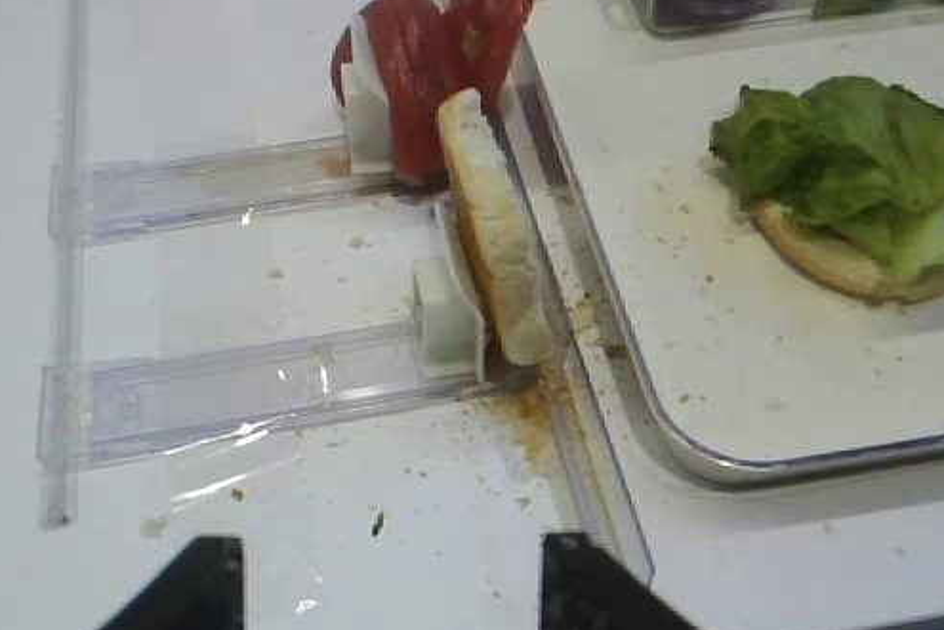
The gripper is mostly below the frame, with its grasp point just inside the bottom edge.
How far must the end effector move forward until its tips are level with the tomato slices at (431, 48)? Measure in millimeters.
305 mm
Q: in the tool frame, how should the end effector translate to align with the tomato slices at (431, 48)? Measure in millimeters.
21 mm to the right / 58 mm up
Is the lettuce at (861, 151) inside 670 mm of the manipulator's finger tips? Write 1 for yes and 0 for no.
1
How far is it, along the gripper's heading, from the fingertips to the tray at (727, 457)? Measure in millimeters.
191 mm
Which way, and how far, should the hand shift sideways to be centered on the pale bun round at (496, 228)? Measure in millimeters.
39 mm to the right
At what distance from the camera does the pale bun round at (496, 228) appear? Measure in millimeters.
320 mm
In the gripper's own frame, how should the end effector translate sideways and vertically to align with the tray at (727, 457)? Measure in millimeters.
120 mm to the right / 72 mm down
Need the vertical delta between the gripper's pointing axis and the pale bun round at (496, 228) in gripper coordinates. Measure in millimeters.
3 mm up
